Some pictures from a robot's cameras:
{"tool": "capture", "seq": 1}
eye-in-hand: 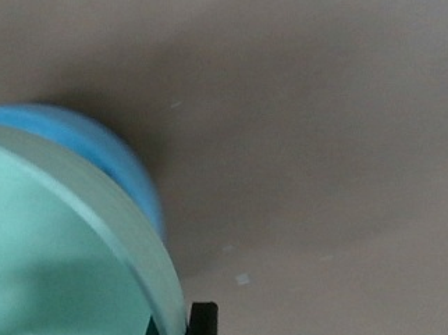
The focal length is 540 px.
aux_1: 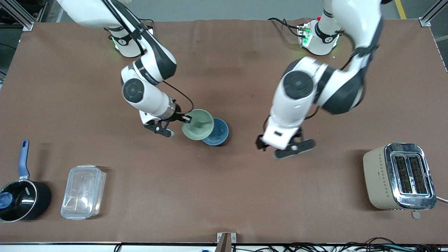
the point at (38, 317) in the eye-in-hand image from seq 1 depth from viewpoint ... 8.1 inches
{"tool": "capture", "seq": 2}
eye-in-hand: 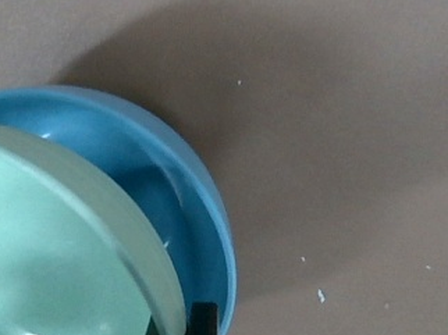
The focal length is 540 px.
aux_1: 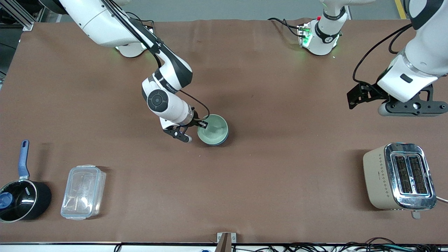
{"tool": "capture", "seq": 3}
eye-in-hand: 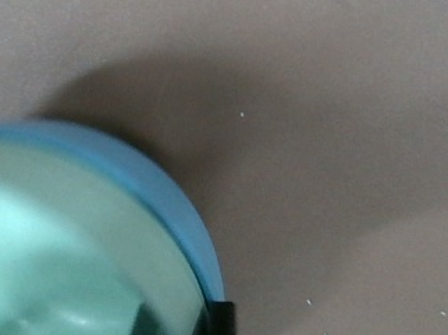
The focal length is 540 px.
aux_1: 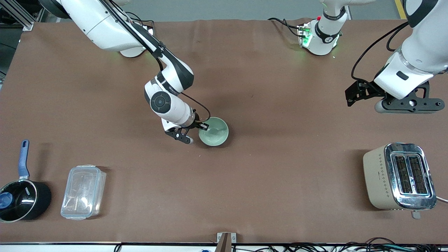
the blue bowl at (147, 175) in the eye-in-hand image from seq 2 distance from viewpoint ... 8.6 inches
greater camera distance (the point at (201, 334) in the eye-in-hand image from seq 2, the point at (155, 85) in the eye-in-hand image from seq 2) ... The point at (155, 85) in the eye-in-hand image from seq 2
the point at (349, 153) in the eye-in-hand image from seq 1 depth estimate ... 10.2 inches
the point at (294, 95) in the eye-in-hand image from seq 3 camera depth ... 7.4 inches
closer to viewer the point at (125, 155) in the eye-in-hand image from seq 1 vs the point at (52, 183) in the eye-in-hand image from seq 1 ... The point at (52, 183) in the eye-in-hand image from seq 1
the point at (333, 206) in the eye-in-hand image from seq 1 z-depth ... 10.7 inches
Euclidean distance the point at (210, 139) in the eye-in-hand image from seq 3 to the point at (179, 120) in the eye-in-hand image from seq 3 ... 0.5 inches
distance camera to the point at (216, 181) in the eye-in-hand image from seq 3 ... 8.1 inches
